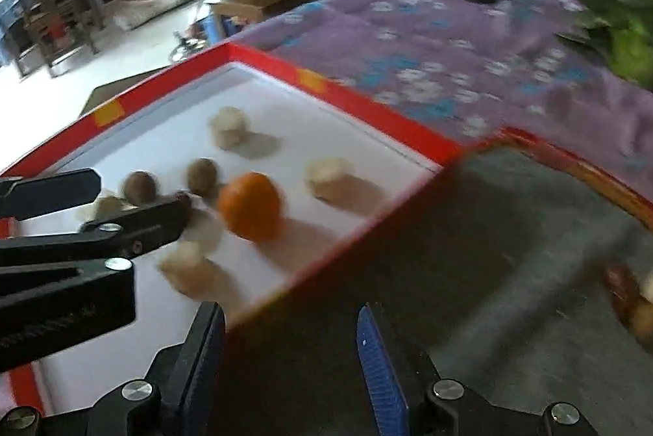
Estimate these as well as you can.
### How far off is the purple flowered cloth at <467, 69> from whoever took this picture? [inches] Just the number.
12.6

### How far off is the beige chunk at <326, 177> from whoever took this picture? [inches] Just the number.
8.8

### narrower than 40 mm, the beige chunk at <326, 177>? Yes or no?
yes

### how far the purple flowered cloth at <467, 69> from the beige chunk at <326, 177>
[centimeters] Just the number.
20.5

